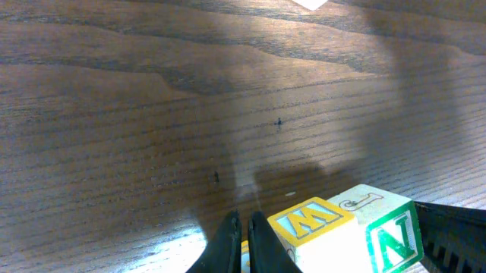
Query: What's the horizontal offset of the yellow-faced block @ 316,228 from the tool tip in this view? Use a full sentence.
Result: Seen from the wrist camera, the yellow-faced block @ 316,228 is offset from the fingertips by 29 mm right.
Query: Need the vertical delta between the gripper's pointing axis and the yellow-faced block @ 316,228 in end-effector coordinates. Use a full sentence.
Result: In the wrist view, the vertical jog that puts the tool tip in line with the yellow-faced block @ 316,228 is 4 mm down.
